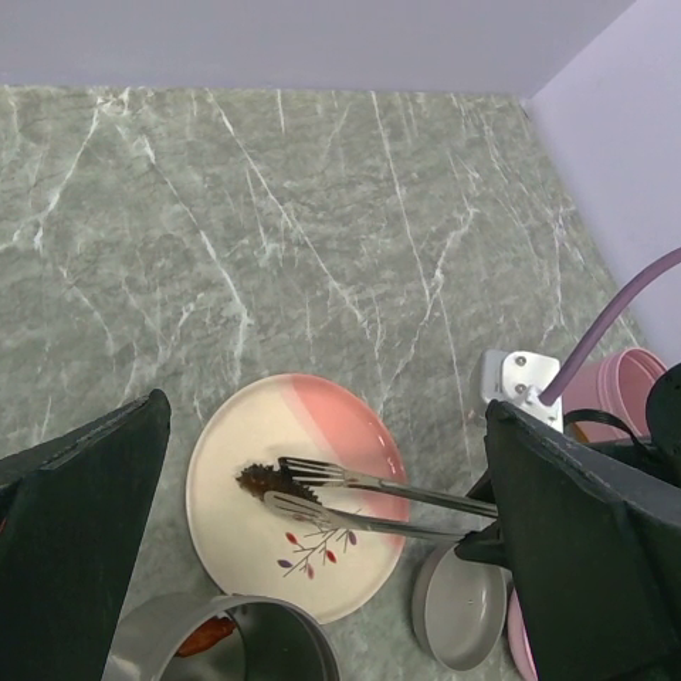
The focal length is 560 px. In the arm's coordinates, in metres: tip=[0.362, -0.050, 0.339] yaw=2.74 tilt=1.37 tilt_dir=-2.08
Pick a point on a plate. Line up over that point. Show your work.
Plate: at (256, 552)
Where the gripper would land: (126, 538)
Offset right in the picture ≈ 0.099 m
Offset up in the picture ≈ -0.003 m
Picture right, in the arm's axes = (cos(yaw), sin(yaw)) = (cos(2.74), sin(2.74)) = (-0.920, 0.391)
Picture up, in the arm's axes = (-sin(yaw), cos(yaw)) = (-0.391, -0.920)
Move = offset right × picture right + offset up × picture up = 0.099 × (-0.920, 0.391) + (-0.003) × (-0.391, -0.920) = (-0.090, 0.041) m
Target = tip + move = (0.362, -0.050) + (-0.090, 0.041) = (0.272, -0.009) m
Distance to move = √((-0.090)² + 0.041²) = 0.099 m
Lined up already (within 0.02 m)? 0.099 ≥ 0.02, so no
